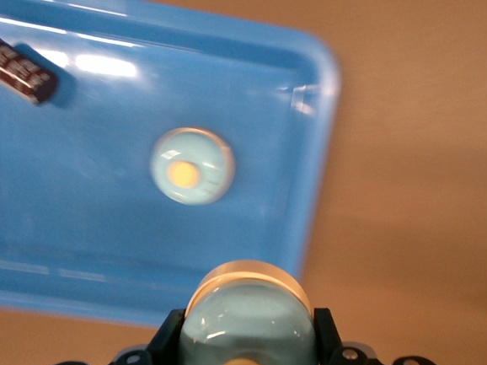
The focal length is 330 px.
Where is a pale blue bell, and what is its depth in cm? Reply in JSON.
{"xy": [245, 325], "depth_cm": 12.3}
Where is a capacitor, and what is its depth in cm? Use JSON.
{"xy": [25, 75], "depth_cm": 24.1}
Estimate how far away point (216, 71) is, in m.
0.266
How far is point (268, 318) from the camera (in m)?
0.125
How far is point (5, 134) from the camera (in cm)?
27.8
